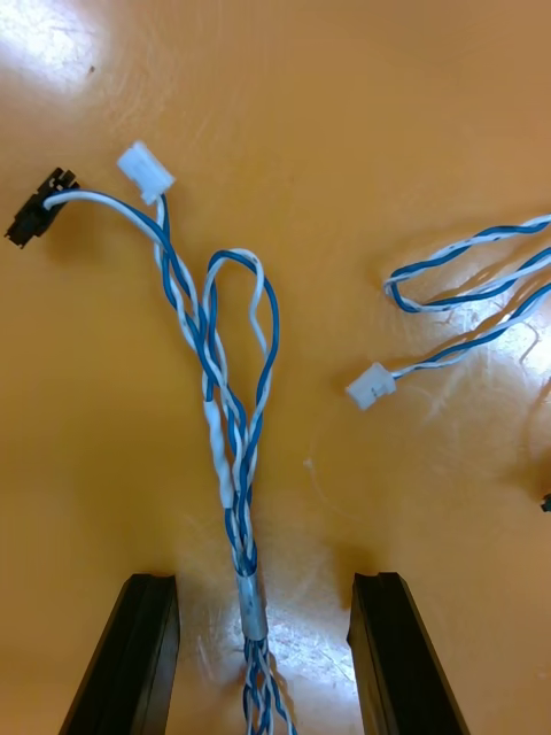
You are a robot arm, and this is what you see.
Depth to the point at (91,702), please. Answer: 7.2 centimeters.
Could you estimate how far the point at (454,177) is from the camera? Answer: 8.1 centimeters.
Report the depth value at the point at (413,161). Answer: 8.0 centimeters.
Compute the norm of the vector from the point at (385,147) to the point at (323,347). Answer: 3.7 centimeters.
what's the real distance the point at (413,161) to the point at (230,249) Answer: 3.6 centimeters.
